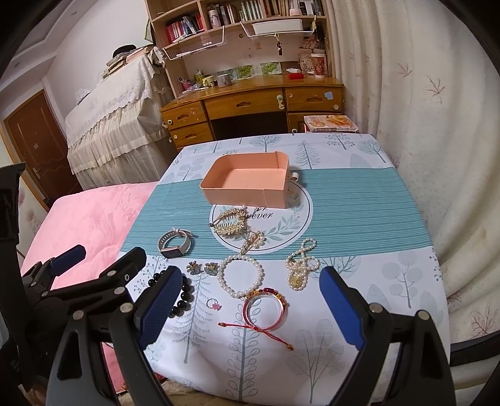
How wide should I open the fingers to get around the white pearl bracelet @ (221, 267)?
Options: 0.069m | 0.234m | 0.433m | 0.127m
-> 0.069m
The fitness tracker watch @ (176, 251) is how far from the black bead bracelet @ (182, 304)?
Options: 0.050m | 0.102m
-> 0.102m
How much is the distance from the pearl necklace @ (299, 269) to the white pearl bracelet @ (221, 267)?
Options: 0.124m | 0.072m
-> 0.124m
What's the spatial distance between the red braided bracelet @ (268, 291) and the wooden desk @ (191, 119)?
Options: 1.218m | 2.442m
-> 1.218m
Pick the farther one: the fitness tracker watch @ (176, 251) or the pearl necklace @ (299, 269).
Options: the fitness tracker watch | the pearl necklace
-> the fitness tracker watch
